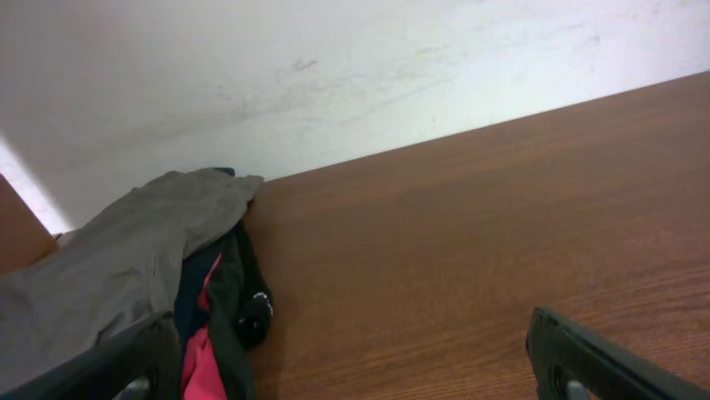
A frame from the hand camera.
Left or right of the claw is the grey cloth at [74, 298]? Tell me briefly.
I'd say left.
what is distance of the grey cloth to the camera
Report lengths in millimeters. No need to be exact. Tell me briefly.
Its depth is about 318 millimeters.
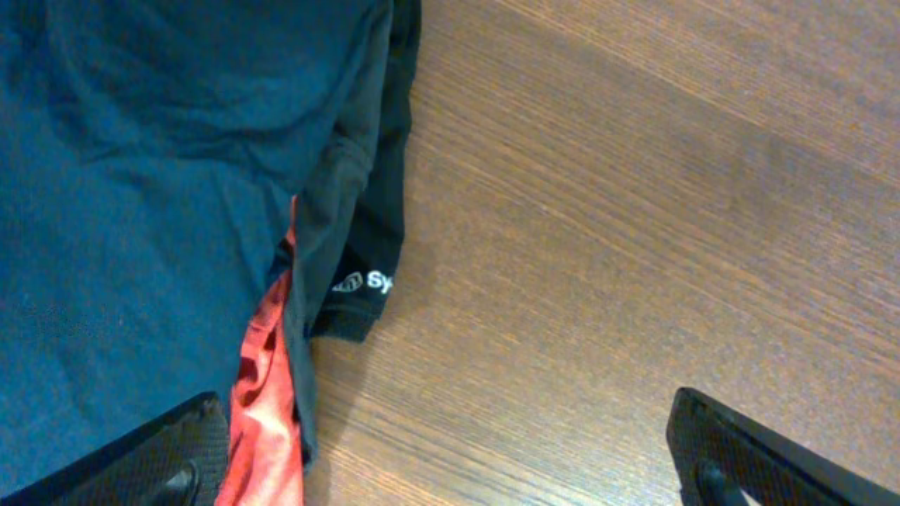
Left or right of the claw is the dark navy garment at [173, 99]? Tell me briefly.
I'd say left.
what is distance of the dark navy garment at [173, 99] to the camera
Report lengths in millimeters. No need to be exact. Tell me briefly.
Its depth is about 209 millimeters.
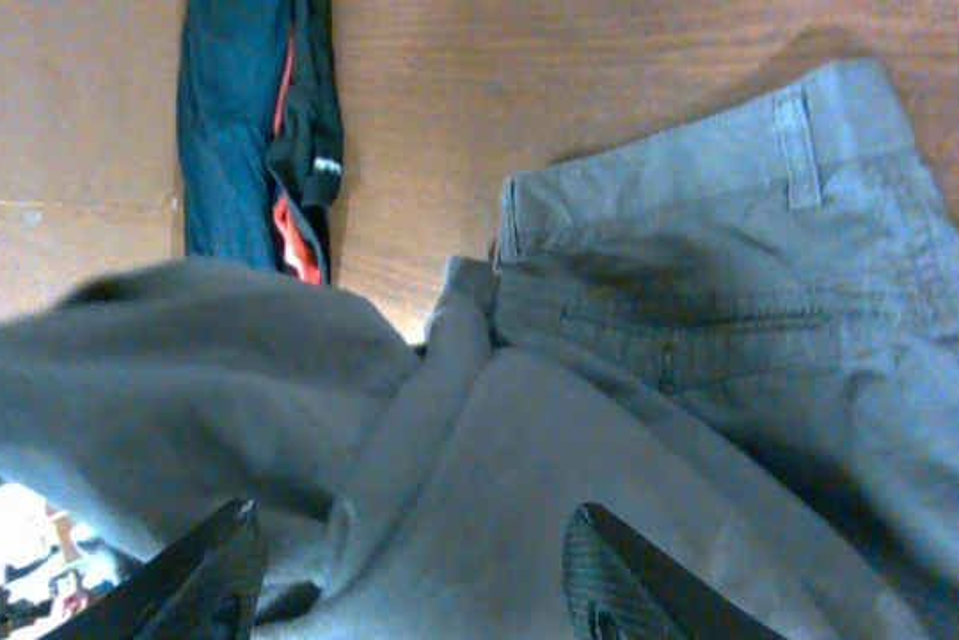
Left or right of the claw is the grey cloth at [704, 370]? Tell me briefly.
I'd say right.
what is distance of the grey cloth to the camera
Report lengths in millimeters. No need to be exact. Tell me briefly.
Its depth is about 267 millimeters.
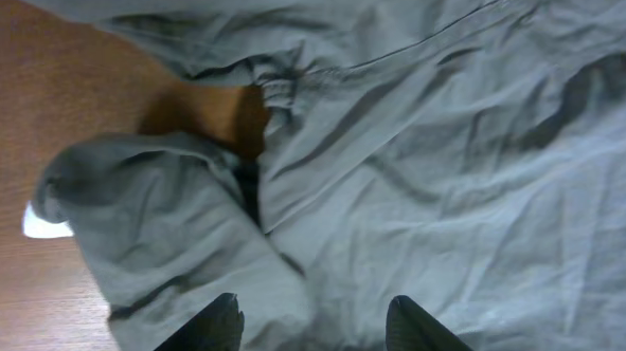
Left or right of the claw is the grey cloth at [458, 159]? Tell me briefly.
I'd say right.
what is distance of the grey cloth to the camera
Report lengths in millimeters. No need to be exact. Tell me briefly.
Its depth is about 189 millimeters.
